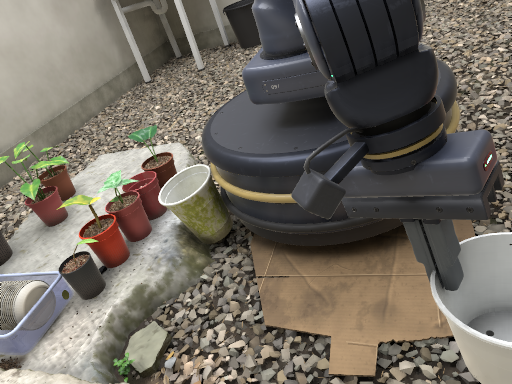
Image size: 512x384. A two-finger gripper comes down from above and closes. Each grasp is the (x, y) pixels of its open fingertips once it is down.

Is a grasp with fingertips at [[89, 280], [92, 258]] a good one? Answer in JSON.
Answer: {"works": false, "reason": "blocked"}

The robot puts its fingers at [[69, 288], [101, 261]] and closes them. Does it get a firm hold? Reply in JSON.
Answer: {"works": true}

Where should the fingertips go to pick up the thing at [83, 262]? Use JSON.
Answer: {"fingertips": [[62, 285], [100, 260]]}

